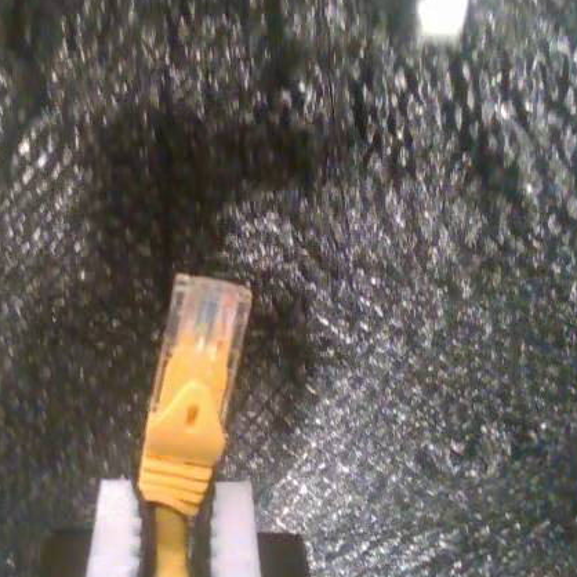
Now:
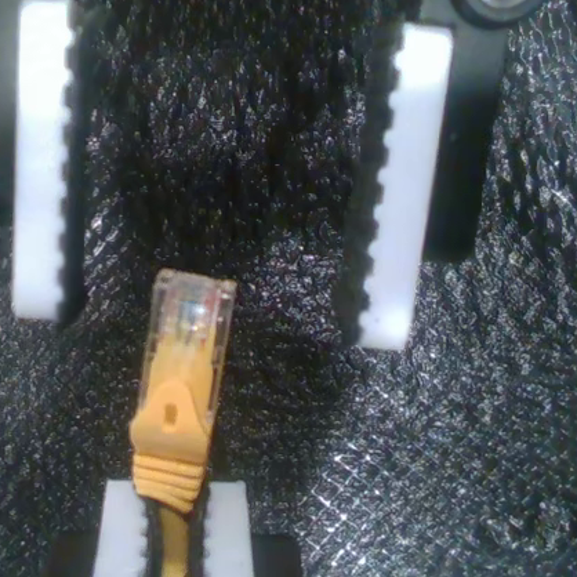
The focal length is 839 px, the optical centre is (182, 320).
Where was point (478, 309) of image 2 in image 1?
[419, 233]
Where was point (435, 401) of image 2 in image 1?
[376, 327]
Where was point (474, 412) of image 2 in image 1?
[414, 337]
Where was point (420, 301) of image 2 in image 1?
[360, 226]
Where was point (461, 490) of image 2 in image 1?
[402, 417]
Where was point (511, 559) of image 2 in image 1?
[452, 484]
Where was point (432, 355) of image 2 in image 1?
[373, 281]
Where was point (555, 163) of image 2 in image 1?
[497, 78]
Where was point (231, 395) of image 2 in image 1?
hidden
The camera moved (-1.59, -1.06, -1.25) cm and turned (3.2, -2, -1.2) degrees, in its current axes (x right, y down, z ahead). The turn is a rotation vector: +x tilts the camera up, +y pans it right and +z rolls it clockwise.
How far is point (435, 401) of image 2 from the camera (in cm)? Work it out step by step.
In image 1: (376, 327)
Lens distortion: small
With the camera's turn undone = (376, 327) rotated by (-3.2, 2, 1.2) degrees = (407, 379)
Shift in x = 407 - 435 = -28 px
Pixels from centre = 407 - 182 = 225 px
Depth = (focal length * move right - pixels from centre * move ahead) / shift = (839 * (-1.59) - 225 * (-1.25)) / (-28) = (-1334.01 - (-281.25)) / (-28) = -1052.76 / (-28) = 37.6 cm
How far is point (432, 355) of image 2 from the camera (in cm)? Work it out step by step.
In image 1: (373, 281)
Lens distortion: small
With the camera's turn undone = (373, 281) rotated by (-3.2, 2, 1.2) degrees = (404, 332)
Shift in x = 404 - 432 = -28 px
Pixels from centre = 404 - 182 = 222 px
Depth = (focal length * move right - pixels from centre * move ahead) / shift = (839 * (-1.59) - 222 * (-1.25)) / (-28) = (-1334.01 - (-277.5)) / (-28) = -1056.51 / (-28) = 37.7 cm
